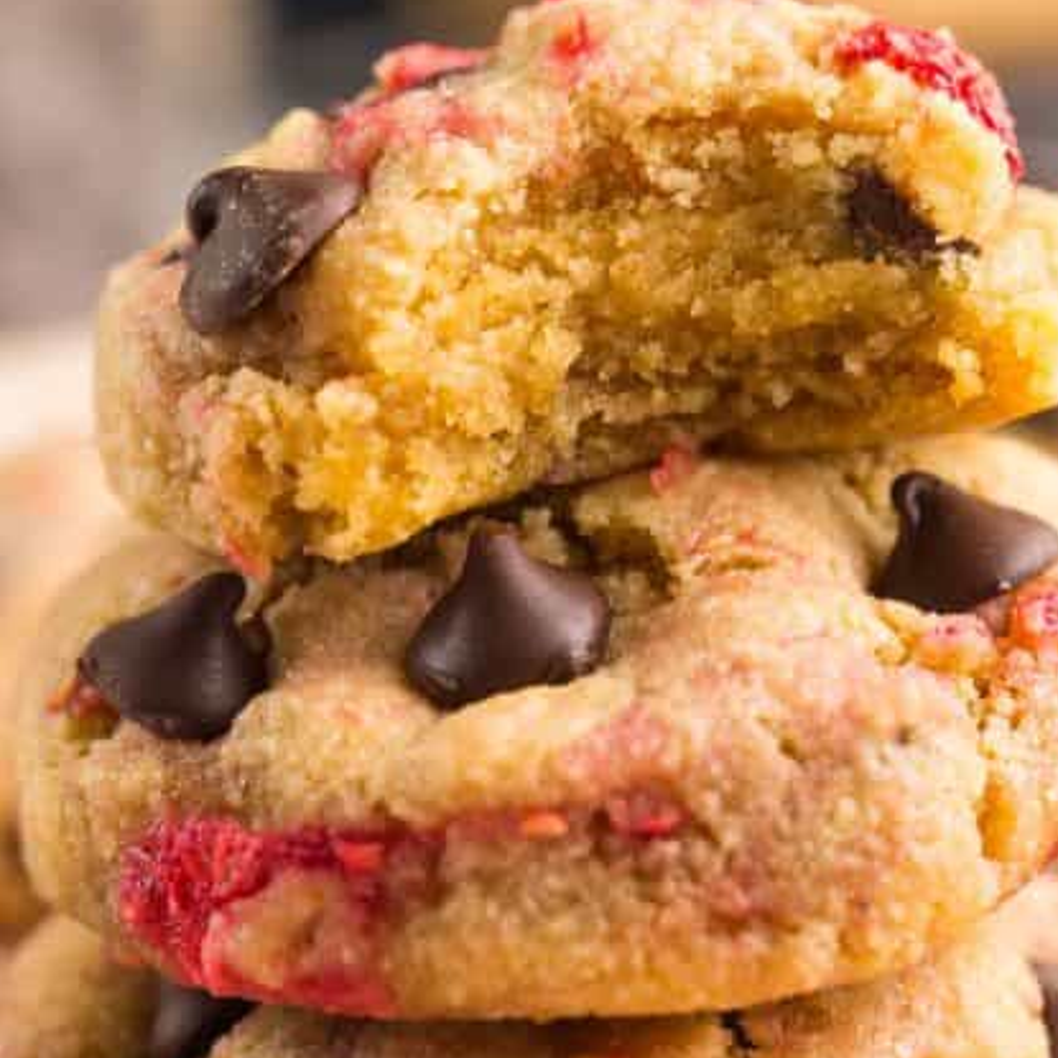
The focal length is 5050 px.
(1) From this vantage point, how far off is the chocolate chip seen at (506,625)?
(A) 40.3 cm (B) 25.0 cm
Solution: B
(2) how far away is the cookie with bite taken seen at (585,279) from the camera in this shot
(A) 8.6 cm (B) 14.9 cm (C) 25.7 cm (D) 5.0 cm
Solution: C
(3) Is the raspberry piece seen at (243,868) more distant from the camera than 10 cm?
(A) Yes (B) No
Solution: A
(4) In three-dimensional space, how far apart are the raspberry piece seen at (243,868) and the cookie with bite taken seen at (585,279)?
(A) 5.4 cm (B) 8.5 cm (C) 3.5 cm
Solution: C
(5) What distance separates pixel (452,307) from the camera?
(A) 54.9 cm (B) 25.3 cm
Solution: B
(6) please estimate depth for pixel (82,781)
(A) 42.1 cm (B) 25.8 cm (C) 15.8 cm (D) 68.9 cm
Solution: B
(7) How far from the chocolate chip seen at (506,625) is pixel (452,307)? I need it in cm.
Solution: 1.6 cm
